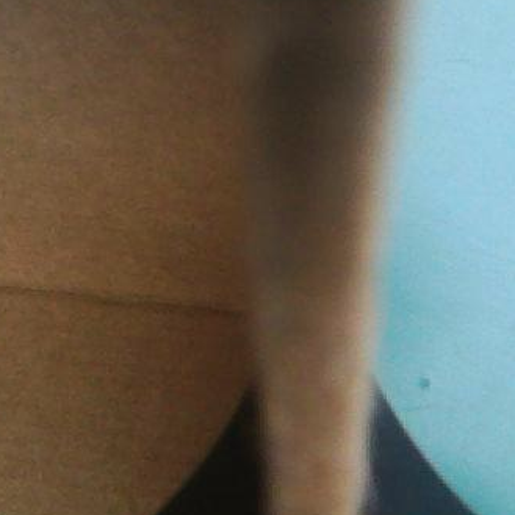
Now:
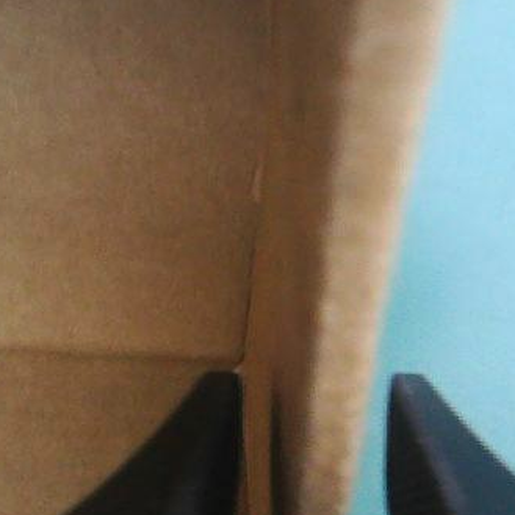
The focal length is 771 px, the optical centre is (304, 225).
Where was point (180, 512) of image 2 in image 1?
on the gripper
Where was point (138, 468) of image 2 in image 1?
on the gripper
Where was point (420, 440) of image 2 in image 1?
on the gripper
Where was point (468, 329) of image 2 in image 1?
out of view
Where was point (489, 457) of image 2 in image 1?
on the gripper
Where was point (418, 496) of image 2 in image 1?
on the gripper
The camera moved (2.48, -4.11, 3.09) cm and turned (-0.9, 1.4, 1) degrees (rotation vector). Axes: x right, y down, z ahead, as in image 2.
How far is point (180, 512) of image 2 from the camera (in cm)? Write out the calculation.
Same point in image 1: it moves with the camera, so can't triangulate
Depth ≈ 8.0 cm
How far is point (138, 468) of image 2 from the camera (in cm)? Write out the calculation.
Same point in image 1: it moves with the camera, so can't triangulate
Depth ≈ 8.9 cm
